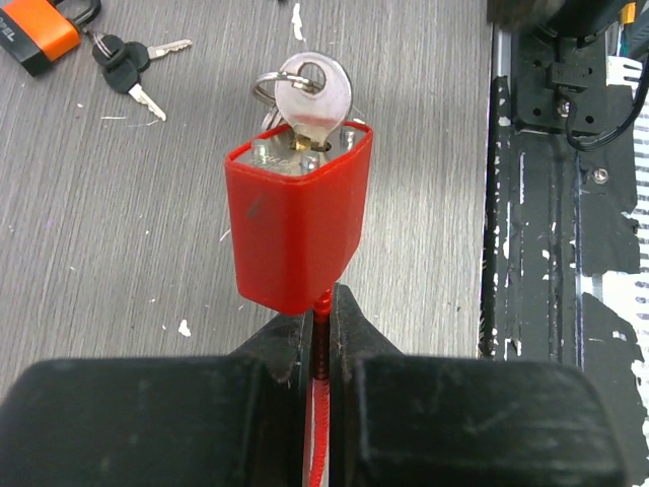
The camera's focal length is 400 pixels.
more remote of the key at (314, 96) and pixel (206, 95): pixel (206, 95)
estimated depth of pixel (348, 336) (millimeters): 91
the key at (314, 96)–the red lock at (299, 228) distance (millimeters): 25
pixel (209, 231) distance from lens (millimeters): 263
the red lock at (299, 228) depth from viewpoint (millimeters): 68
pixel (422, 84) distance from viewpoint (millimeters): 295
